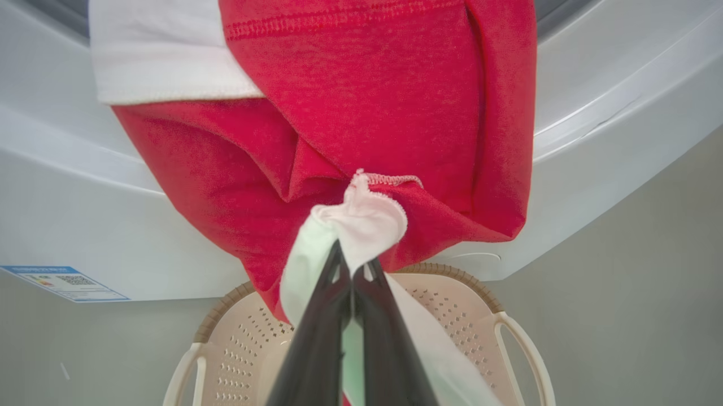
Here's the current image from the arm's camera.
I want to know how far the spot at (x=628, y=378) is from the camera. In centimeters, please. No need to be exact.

44 centimeters

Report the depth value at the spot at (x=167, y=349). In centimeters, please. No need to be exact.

34 centimeters

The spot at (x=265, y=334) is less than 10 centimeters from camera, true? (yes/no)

No

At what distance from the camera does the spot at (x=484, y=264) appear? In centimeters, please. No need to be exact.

34 centimeters

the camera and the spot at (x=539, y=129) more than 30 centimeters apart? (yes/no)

No

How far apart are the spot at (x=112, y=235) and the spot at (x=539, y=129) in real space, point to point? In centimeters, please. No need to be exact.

35 centimeters

